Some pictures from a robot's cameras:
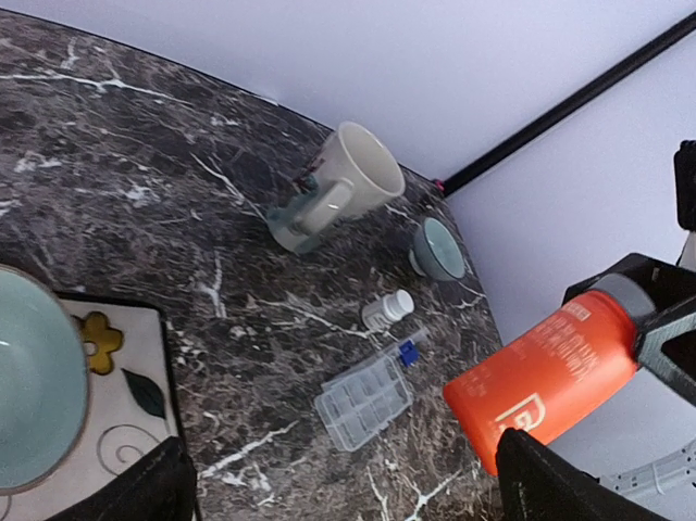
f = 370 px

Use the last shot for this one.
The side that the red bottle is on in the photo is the right.
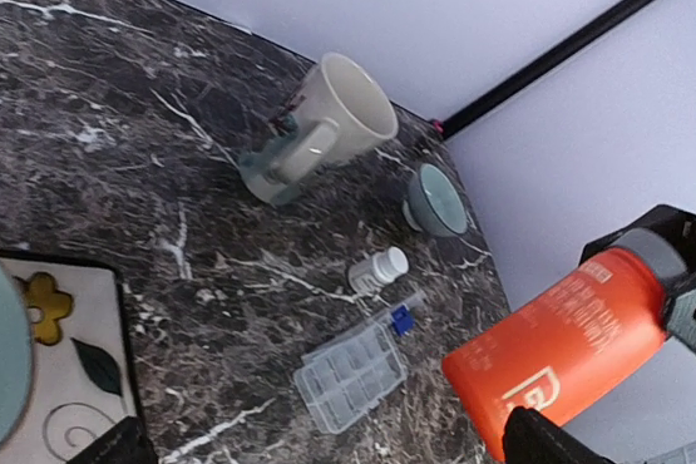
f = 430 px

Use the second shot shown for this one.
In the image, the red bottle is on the right.
